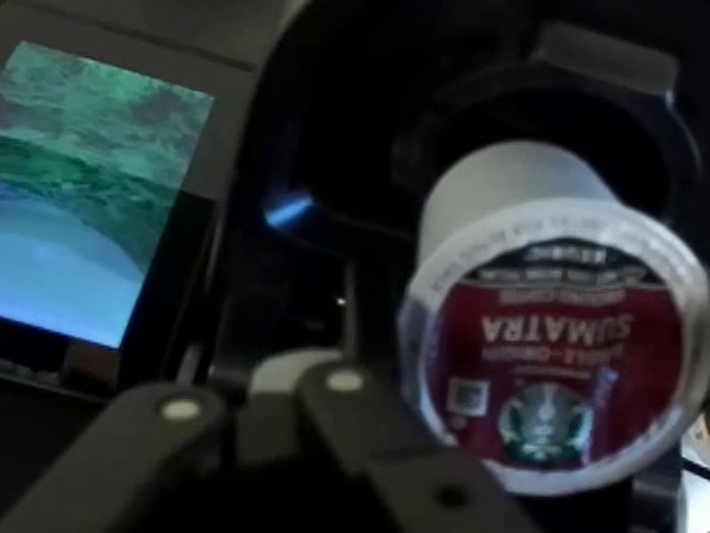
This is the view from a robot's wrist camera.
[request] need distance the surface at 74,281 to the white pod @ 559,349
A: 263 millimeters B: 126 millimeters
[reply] B
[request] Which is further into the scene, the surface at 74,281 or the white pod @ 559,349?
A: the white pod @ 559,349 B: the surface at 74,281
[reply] B
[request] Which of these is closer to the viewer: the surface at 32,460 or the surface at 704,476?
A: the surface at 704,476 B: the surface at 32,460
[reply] B
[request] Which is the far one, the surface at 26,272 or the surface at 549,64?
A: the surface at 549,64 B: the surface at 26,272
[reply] B
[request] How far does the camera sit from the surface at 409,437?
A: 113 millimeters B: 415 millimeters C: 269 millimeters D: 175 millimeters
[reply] A
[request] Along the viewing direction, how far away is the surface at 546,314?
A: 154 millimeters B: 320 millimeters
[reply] A
